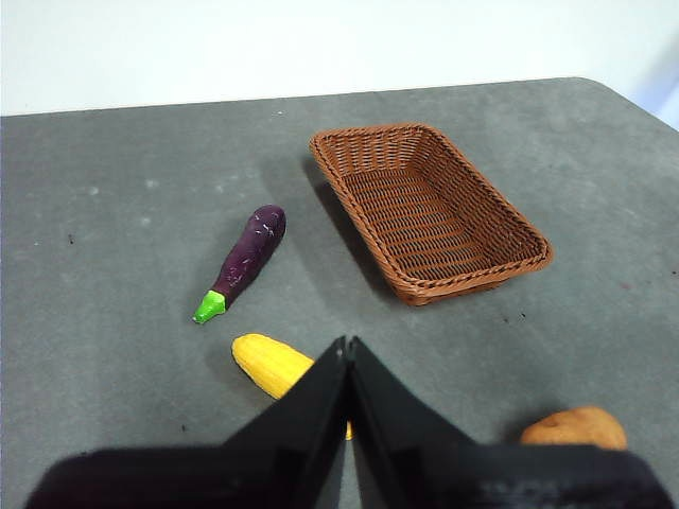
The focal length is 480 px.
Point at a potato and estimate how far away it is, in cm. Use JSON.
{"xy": [575, 428], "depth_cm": 39.8}
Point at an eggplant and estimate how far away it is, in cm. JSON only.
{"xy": [242, 261], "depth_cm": 48.5}
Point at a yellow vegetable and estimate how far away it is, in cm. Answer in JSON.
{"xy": [276, 365], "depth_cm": 40.0}
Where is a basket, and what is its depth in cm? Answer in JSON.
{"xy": [430, 211], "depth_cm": 63.5}
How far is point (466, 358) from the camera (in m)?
0.48
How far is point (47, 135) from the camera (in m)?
0.65
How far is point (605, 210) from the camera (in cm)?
70.8
